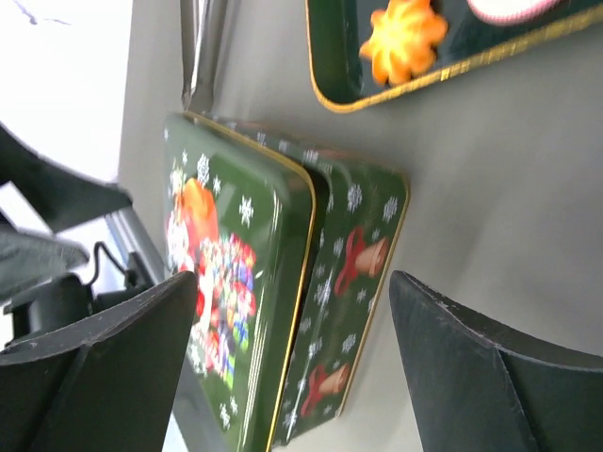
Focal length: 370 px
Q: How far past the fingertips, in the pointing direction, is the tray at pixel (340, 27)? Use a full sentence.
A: The fingertips would draw even with the tray at pixel (340, 27) after a forward move of 14.3 cm.
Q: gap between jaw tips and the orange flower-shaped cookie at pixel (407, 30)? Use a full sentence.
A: The orange flower-shaped cookie at pixel (407, 30) lies roughly 12.5 cm from the fingertips.
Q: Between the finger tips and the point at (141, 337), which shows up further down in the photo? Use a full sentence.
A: In the photo, the point at (141, 337) appears further down.
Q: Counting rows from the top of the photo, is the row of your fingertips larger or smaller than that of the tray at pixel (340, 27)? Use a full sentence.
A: The row number is larger for the fingertips.
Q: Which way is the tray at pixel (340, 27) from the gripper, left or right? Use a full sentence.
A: From the hand's current position, the tray at pixel (340, 27) is to the right.
